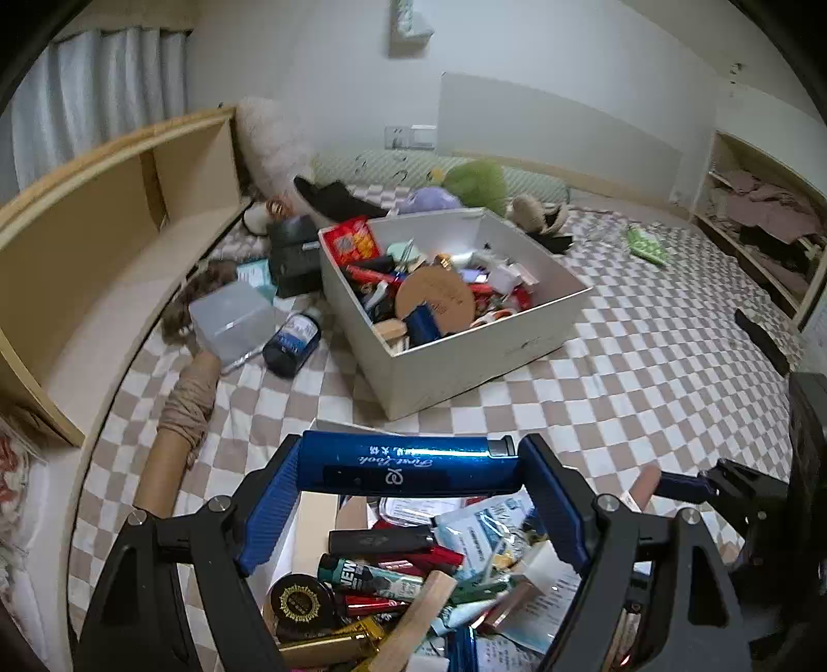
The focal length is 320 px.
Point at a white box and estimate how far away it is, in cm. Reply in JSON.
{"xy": [496, 352], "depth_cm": 35.7}
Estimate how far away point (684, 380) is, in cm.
40.6
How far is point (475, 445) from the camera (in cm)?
10.7
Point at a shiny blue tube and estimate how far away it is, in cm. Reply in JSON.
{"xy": [409, 463], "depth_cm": 10.2}
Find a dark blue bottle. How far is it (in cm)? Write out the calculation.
Pixel: (292, 341)
Endpoints: (270, 372), (315, 320)
Apparent span = √((315 − 270)² + (372 − 320)²) = 69 px
Actual span ≈ 8.4 cm
Depth = focal length × actual span / apparent span = 320 × 8.4 / 69 = 39.0 cm
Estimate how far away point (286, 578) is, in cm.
18.0
